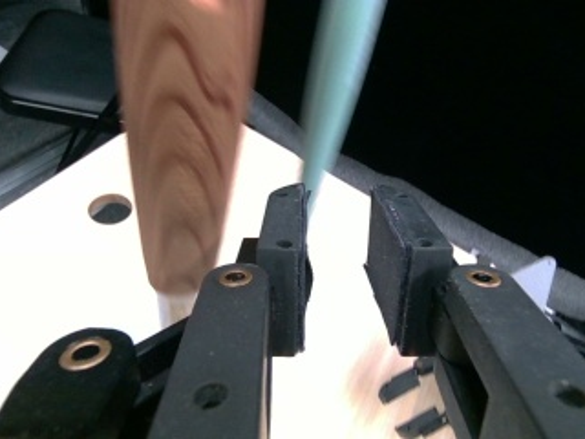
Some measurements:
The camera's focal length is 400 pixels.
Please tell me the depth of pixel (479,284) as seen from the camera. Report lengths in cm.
7.2

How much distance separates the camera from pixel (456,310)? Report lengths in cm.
7.1

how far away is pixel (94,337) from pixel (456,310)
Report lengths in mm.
62

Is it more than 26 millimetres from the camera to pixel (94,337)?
yes

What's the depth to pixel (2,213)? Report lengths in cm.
46.0

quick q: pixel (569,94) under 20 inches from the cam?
no

